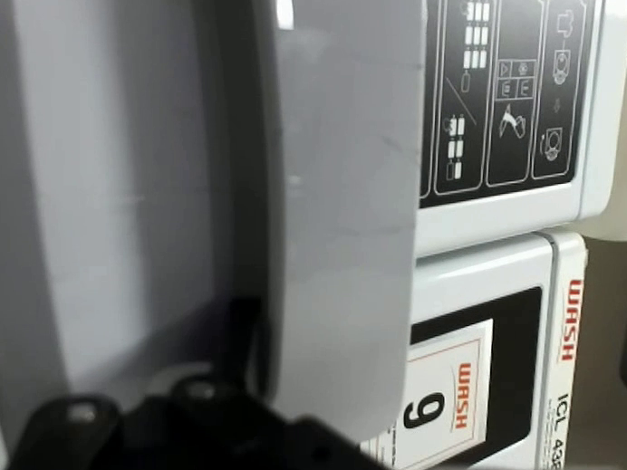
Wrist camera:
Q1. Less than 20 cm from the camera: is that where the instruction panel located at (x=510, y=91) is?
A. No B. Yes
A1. A

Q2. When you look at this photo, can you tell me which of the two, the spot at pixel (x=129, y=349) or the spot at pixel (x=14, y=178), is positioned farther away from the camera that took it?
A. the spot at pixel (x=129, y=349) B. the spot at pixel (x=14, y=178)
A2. A

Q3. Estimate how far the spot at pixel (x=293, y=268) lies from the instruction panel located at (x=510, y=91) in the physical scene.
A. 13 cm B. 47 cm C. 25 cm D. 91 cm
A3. C

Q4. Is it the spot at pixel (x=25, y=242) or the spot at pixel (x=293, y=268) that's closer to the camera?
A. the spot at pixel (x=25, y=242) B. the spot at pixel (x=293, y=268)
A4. A

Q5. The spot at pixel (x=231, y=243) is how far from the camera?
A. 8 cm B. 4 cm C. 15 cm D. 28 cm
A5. C

